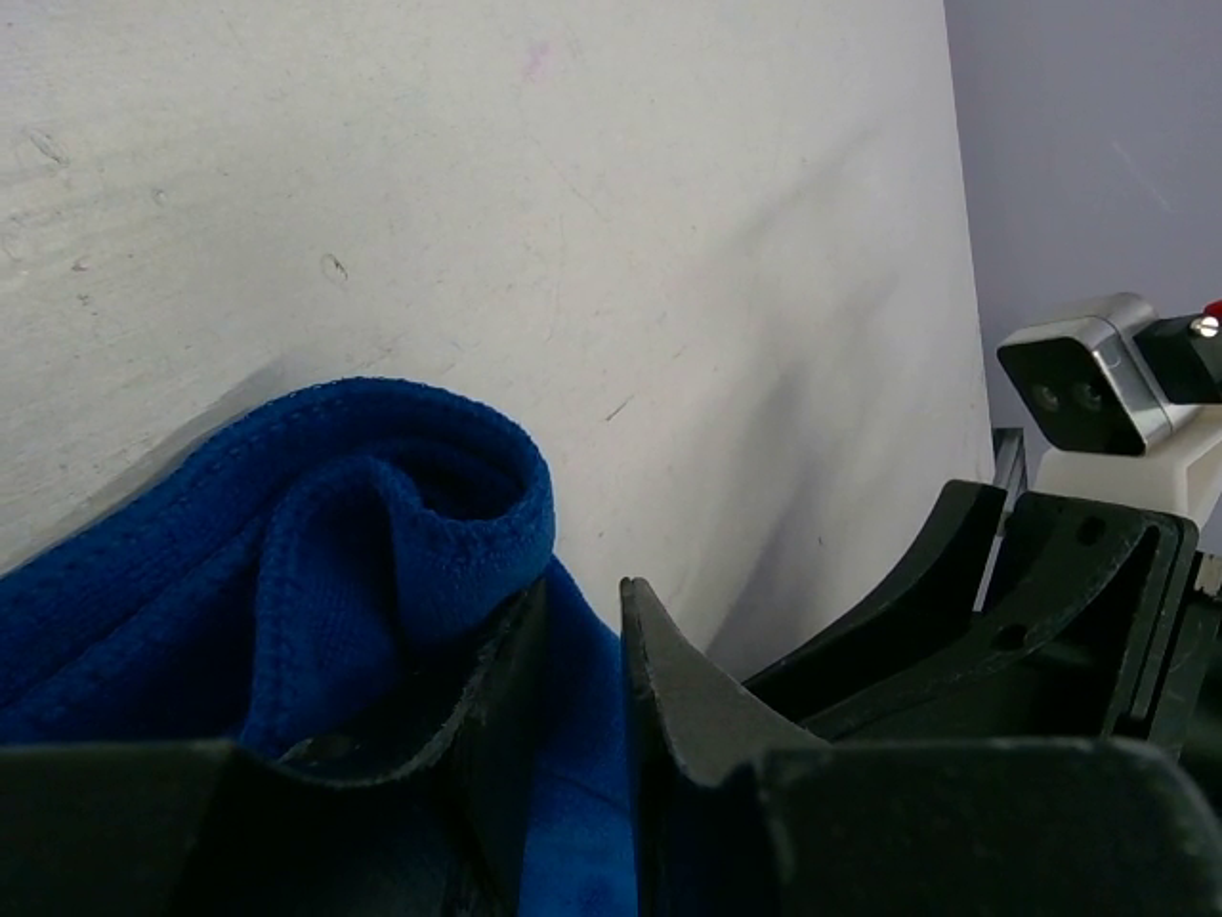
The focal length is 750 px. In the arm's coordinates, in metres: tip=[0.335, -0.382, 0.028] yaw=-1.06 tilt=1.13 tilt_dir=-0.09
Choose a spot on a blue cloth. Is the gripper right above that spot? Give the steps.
Blue cloth: at (235, 602)
Where the gripper would land: (582, 587)
Gap right in the picture ≈ -0.062 m
Gap up in the picture ≈ 0.004 m
Picture right, in the arm's axes = (cos(yaw), sin(yaw)) = (cos(-1.06), sin(-1.06)) = (0.489, -0.872)
Picture up, in the arm's axes = (-sin(yaw), cos(yaw)) = (0.872, 0.489)
Move = gap right · picture right + gap up · picture up = -0.062 · (0.489, -0.872) + 0.004 · (0.872, 0.489) = (-0.027, 0.056) m
Goal = tip + move = (0.335, -0.382) + (-0.027, 0.056) = (0.308, -0.326) m
Length of the move = √((-0.027)² + 0.056²) = 0.062 m
Lined up (within 0.02 m)? 0.062 ≥ 0.02, so no
